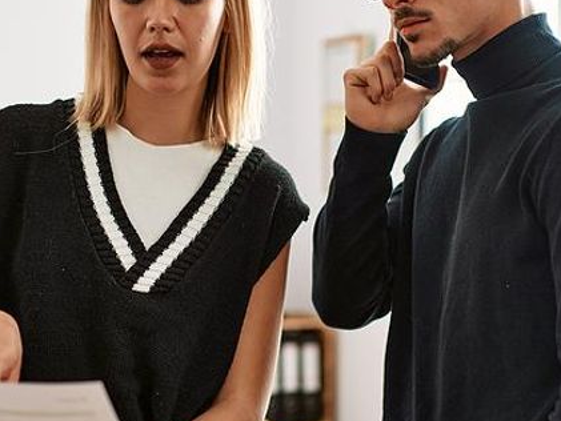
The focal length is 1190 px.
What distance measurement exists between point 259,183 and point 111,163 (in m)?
0.19

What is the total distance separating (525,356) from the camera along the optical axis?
53.1 inches

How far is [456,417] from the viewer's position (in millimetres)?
1409

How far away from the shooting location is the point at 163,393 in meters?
1.38

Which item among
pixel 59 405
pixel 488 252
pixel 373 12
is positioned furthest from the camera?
pixel 373 12

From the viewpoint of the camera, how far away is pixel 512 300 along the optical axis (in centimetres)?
135

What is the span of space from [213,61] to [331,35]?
310 centimetres

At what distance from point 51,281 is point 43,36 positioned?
3480 millimetres

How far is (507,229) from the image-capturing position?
4.49 feet

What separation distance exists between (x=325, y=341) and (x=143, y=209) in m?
3.10

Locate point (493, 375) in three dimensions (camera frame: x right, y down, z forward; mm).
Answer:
(248, 191, 1375)

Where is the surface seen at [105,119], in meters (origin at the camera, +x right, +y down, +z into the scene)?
(-0.22, -0.12, 1.51)

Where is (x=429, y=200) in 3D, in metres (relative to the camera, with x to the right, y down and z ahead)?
(0.19, -0.01, 1.54)

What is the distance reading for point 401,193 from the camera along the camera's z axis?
1.68 metres

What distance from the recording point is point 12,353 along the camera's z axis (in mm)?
1282

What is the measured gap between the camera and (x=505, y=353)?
136cm

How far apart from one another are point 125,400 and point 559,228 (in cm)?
53

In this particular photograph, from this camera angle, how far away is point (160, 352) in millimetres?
1384

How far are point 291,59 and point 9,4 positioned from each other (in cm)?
116

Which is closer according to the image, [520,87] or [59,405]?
[59,405]

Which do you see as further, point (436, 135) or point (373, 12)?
point (373, 12)

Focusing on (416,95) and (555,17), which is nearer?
(416,95)

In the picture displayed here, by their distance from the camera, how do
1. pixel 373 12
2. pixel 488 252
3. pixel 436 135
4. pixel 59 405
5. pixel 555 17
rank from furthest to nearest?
pixel 373 12 > pixel 555 17 > pixel 436 135 > pixel 488 252 > pixel 59 405
